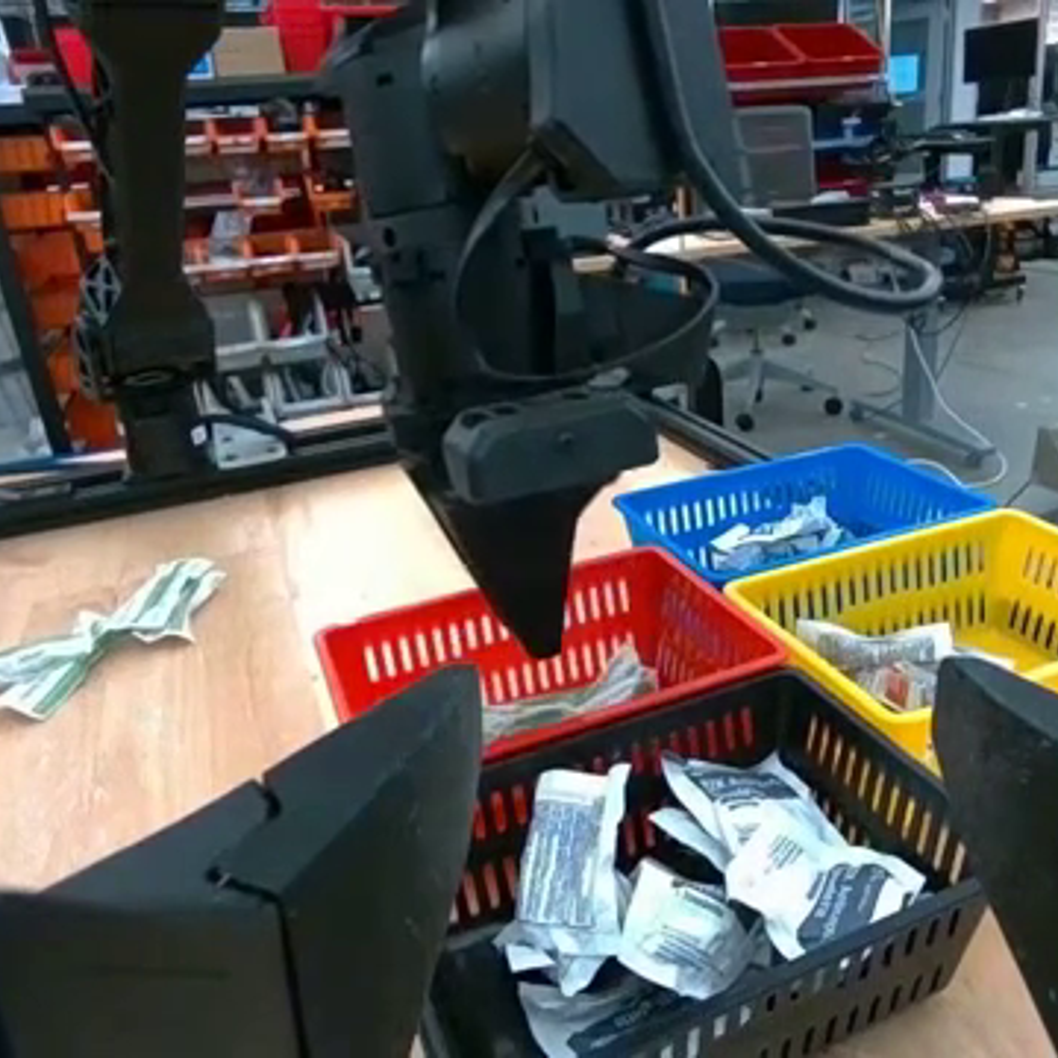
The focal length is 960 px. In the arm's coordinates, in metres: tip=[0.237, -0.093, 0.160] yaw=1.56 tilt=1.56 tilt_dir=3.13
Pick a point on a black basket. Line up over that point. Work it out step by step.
Black basket: at (844, 956)
Where the gripper would land: below the picture
Offset right in the picture ≈ 0.037 m
Offset up in the picture ≈ 0.087 m
Picture right, in the arm's axes = (cos(yaw), sin(yaw)) = (cos(1.56), sin(1.56)) = (0.011, 1.000)
Picture up, in the arm's axes = (-sin(yaw), cos(yaw)) = (-1.000, 0.011)
Move = offset right × picture right + offset up × picture up = 0.037 × (0.011, 1.000) + 0.087 × (-1.000, 0.011) = (-0.087, 0.038) m
Goal = tip + move = (0.237, -0.093) + (-0.087, 0.038) = (0.150, -0.055) m
Distance to move = √((-0.087)² + 0.038²) = 0.095 m
Lined up before moving (within 0.02 m)? 0.095 ≥ 0.02, so no
